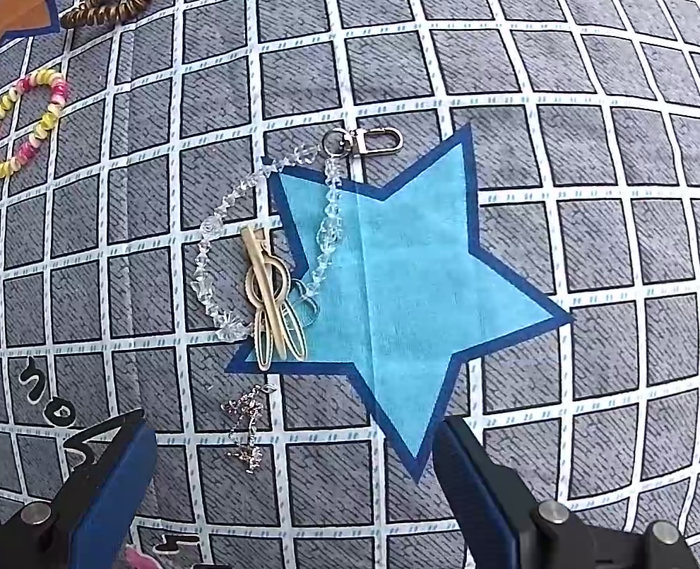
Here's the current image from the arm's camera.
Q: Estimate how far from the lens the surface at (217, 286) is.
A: The distance between the lens and the surface at (217, 286) is 17.4 centimeters.
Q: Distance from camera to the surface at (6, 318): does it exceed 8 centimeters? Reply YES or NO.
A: YES.
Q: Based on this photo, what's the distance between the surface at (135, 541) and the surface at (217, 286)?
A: The real-world distance between the surface at (135, 541) and the surface at (217, 286) is approximately 13.5 centimeters.
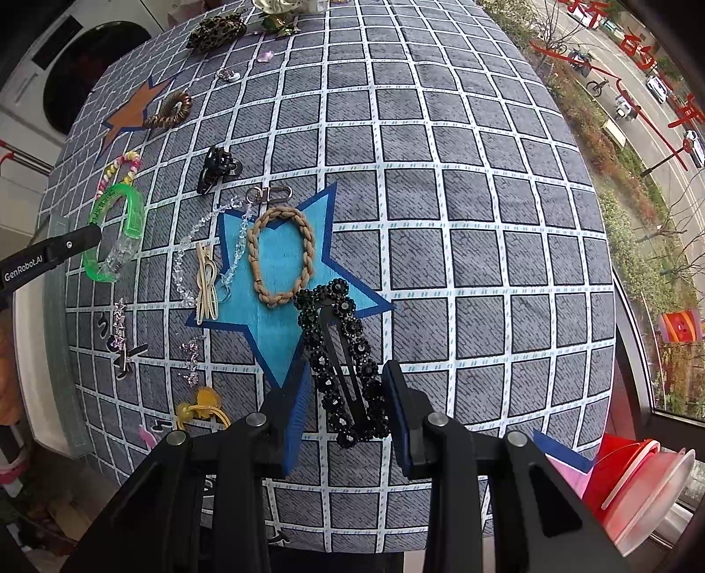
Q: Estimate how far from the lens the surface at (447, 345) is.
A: The distance between the lens and the surface at (447, 345) is 15.3 centimeters.
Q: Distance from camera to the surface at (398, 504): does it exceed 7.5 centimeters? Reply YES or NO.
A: YES.
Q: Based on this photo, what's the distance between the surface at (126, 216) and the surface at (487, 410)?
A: The real-world distance between the surface at (126, 216) and the surface at (487, 410) is approximately 33.7 centimeters.
